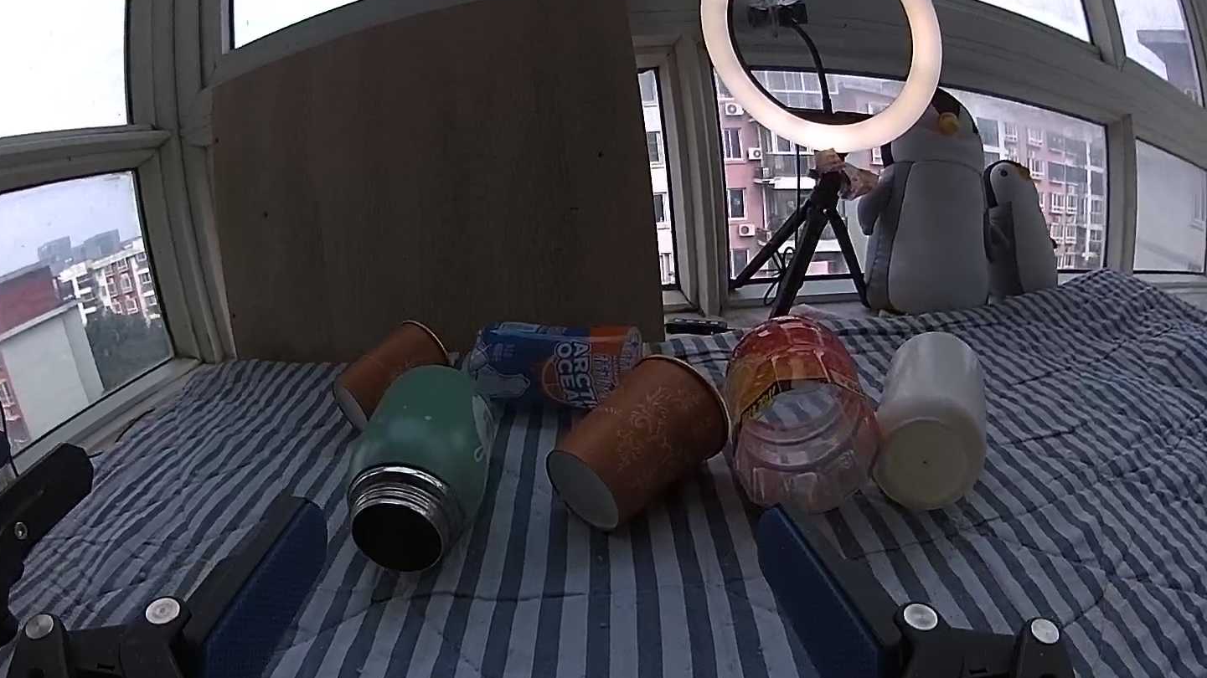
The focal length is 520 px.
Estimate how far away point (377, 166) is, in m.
0.54
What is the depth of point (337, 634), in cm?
20.5
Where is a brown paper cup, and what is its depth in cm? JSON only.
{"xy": [660, 423], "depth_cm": 25.8}
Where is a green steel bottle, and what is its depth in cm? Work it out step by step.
Location: (422, 450)
Endpoints: (352, 457), (486, 478)
Span in the image = sqrt((486 - 352)^2 + (478 - 457)^2) = 136 px
Real span: about 7.1 cm
Distance from the camera = focal length * real span / span in the image = 520 * 7.1 / 136 = 27.1 cm
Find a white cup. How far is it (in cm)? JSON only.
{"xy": [930, 416], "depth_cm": 20.4}
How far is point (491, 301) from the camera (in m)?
0.56
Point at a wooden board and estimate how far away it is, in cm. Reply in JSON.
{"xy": [451, 171], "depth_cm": 53.5}
